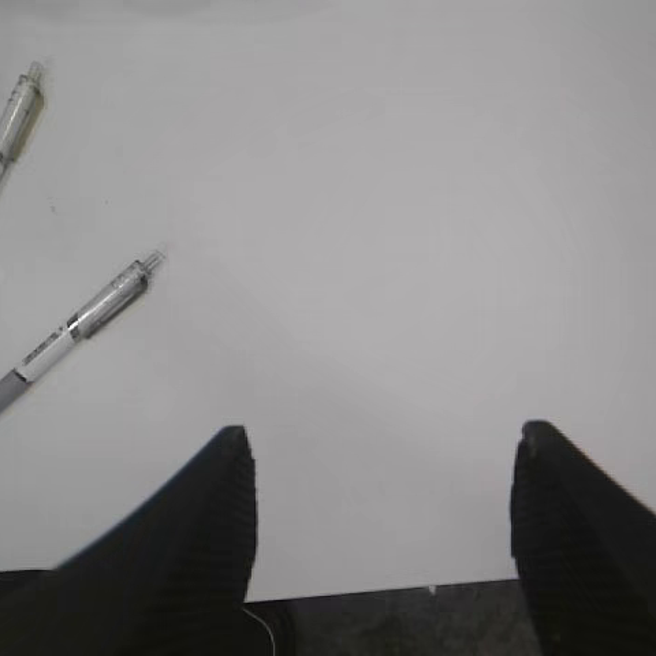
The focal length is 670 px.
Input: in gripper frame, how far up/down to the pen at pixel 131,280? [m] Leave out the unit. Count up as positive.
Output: -0.070
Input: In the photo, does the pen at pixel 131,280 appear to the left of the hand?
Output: Yes
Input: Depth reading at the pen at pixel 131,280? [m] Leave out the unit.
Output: 0.371
